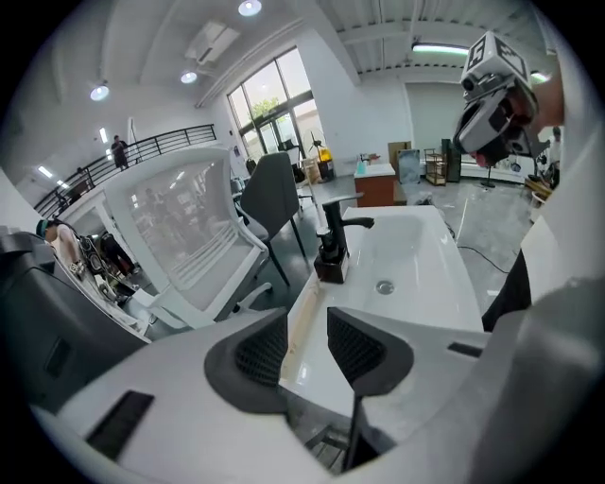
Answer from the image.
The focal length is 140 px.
sensor-to-point column 315, row 209 distance: 2.25 meters
direct distance point column 315, row 209–point column 310, row 249: 1.08 meters
greater camera distance (point column 423, row 196, point column 257, row 301): Point column 423, row 196
